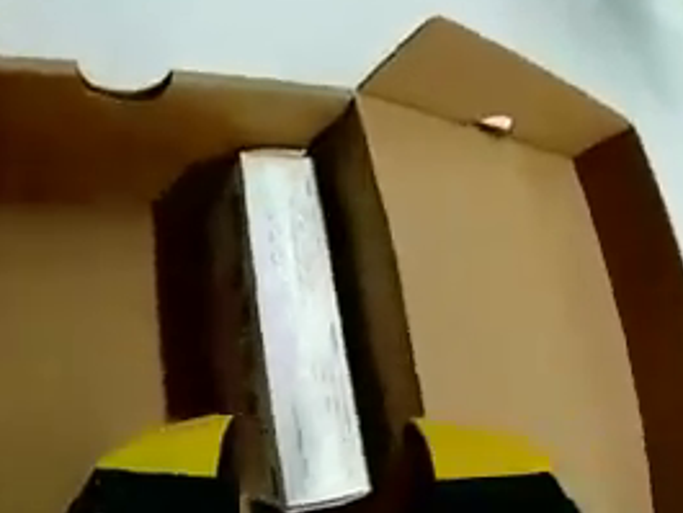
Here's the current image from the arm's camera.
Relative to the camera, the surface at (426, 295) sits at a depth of 16.4 centimeters.
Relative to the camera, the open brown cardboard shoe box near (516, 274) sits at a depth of 19.9 centimeters.
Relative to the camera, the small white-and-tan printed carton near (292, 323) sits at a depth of 16.7 centimeters.
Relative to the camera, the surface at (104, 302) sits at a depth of 20.3 centimeters.
